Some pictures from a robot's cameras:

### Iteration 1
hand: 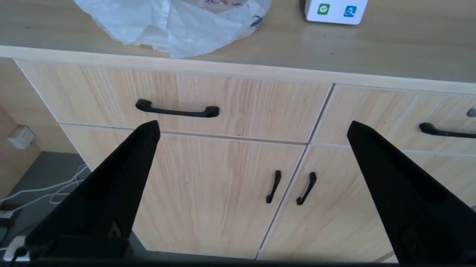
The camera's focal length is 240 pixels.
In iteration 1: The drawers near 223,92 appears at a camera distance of 36.4 centimetres.
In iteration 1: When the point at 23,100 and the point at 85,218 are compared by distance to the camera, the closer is the point at 85,218.

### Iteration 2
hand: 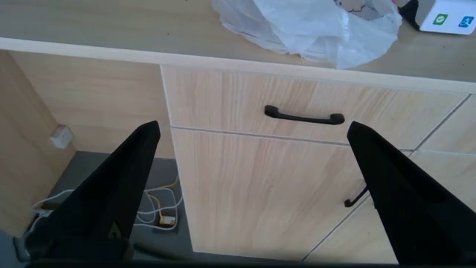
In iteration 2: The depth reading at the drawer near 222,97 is 38.9 centimetres.
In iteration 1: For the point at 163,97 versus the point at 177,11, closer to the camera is the point at 177,11.
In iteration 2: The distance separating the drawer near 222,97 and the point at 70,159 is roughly 120.6 centimetres.
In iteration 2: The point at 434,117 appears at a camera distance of 39.7 centimetres.
